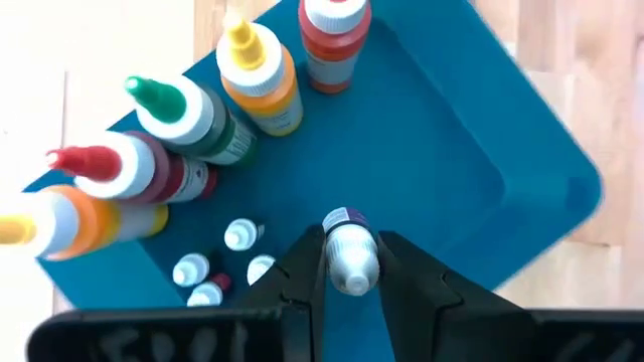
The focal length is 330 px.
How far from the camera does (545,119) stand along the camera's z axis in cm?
17.6

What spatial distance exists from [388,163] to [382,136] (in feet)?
0.064

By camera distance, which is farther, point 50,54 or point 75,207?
point 50,54

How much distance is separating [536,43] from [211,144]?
239mm

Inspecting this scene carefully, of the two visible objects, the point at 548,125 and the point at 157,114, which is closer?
the point at 157,114

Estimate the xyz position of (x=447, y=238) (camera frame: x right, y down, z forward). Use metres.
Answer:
(0.086, 0.038, 0.229)

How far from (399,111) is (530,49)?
10.8 centimetres

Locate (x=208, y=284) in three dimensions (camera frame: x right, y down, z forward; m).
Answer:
(-0.071, 0.061, 0.197)

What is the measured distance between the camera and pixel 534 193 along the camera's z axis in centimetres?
20.8

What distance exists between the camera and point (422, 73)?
0.758 ft

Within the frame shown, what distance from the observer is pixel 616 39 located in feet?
0.777

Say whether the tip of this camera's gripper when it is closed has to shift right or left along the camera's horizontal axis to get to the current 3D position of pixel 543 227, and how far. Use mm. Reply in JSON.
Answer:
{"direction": "right", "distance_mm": 112}

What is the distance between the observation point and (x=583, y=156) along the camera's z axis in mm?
174

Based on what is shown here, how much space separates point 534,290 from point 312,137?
0.194 meters

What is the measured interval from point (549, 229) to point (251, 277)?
16.8 cm

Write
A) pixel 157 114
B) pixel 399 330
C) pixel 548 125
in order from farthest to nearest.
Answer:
1. pixel 548 125
2. pixel 157 114
3. pixel 399 330

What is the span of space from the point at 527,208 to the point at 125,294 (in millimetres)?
253

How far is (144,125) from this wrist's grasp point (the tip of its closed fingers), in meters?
0.094

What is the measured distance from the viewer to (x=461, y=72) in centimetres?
20.5

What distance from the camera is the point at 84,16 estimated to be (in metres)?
0.229

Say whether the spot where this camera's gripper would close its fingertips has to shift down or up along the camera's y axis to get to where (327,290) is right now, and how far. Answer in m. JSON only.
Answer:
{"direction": "down", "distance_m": 0.055}

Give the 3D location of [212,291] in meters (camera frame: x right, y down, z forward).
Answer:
(-0.067, 0.063, 0.193)

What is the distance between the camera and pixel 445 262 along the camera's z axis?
221 mm

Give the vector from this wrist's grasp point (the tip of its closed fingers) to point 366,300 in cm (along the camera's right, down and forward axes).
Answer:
(1.9, 6.2, 11.8)

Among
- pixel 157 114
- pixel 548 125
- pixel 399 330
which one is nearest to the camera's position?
pixel 399 330

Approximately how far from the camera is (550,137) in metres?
0.181

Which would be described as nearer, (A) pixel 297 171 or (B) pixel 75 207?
(B) pixel 75 207
